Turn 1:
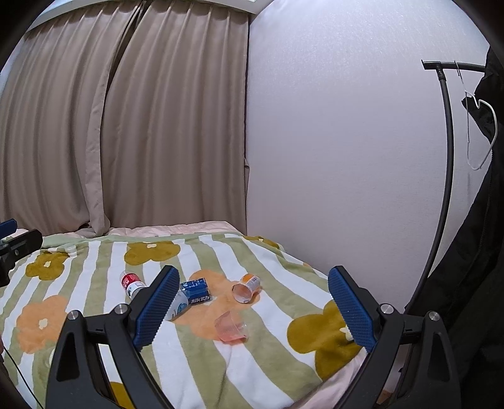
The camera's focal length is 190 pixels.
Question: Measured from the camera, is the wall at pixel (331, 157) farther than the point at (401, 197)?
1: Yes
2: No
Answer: 1

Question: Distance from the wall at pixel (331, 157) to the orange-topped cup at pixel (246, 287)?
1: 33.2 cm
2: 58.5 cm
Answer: 2

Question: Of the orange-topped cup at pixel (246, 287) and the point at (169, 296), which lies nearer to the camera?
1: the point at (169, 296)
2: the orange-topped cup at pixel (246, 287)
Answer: 1

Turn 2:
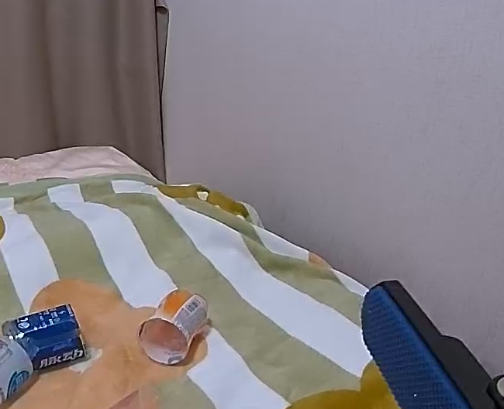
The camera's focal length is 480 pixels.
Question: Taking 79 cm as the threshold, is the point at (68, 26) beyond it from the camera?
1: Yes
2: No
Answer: 1

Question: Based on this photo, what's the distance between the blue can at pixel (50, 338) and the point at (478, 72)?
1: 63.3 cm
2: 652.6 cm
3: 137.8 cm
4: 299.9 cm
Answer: 1

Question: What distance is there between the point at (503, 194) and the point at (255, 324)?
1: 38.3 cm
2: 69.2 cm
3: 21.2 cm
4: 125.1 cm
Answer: 1

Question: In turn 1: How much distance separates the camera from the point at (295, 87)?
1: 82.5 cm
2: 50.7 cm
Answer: 1

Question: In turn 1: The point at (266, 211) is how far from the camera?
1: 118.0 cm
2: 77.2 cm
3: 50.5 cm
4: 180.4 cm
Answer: 1

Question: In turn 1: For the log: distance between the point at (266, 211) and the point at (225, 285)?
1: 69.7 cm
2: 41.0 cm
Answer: 1

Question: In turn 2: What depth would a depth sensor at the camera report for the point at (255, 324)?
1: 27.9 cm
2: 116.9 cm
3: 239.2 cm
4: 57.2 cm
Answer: 4

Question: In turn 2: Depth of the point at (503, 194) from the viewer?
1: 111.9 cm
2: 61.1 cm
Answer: 2

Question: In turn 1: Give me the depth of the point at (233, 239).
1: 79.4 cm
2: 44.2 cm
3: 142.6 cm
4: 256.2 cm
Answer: 1

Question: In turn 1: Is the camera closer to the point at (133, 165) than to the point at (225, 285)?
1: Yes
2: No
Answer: 2

